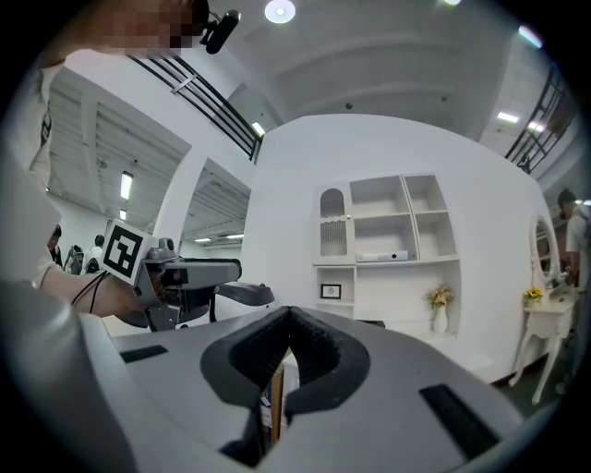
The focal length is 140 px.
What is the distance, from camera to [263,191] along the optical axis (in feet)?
5.810

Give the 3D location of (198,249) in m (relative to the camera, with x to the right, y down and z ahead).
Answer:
(-4.265, 0.590, 5.425)

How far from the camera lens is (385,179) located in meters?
0.922

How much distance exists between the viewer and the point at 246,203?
2.587 m

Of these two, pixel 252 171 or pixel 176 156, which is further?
pixel 252 171

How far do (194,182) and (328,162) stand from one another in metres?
1.444

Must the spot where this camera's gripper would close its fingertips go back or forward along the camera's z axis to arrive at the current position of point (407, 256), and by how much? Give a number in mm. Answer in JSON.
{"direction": "forward", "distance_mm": 602}

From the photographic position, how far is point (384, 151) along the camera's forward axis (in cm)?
120.3

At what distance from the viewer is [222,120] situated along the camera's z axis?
1729mm

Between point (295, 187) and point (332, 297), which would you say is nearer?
point (332, 297)

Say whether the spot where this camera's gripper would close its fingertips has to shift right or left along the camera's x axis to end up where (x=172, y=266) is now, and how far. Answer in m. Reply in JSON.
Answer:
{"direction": "left", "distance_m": 0.144}

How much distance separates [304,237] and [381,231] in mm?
684

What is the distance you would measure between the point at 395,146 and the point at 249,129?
238.7cm

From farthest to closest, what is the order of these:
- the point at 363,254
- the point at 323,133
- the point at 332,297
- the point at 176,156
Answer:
the point at 323,133 → the point at 176,156 → the point at 332,297 → the point at 363,254

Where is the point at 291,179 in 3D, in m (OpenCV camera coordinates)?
(-0.043, -0.688, 1.616)

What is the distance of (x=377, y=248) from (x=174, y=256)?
1.190 meters

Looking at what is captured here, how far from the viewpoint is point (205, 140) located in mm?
1236

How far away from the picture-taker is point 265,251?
1474 mm

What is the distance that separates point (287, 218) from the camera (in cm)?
146.6

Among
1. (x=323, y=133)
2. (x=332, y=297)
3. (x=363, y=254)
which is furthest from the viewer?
(x=323, y=133)

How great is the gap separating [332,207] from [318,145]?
1.140 meters

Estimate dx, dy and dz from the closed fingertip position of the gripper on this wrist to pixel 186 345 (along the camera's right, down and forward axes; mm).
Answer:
(-43, -2, -62)

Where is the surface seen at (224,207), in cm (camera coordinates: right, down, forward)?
(-149.0, -62.0, 275.8)

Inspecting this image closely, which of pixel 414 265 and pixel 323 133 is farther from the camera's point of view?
pixel 323 133

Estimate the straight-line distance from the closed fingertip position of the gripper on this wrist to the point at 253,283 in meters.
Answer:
1.464

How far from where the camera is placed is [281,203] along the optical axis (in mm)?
1569

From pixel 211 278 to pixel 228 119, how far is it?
2899mm
